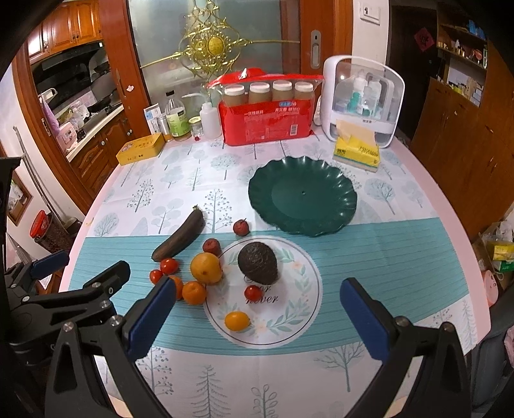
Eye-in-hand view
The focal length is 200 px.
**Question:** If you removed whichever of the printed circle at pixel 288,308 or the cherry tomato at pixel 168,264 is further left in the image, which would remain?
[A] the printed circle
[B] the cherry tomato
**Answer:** [A]

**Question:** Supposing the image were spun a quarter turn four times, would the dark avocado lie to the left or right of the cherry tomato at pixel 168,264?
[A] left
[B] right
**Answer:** [B]

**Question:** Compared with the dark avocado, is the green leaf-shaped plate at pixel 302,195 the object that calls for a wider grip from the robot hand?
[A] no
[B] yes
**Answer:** [B]

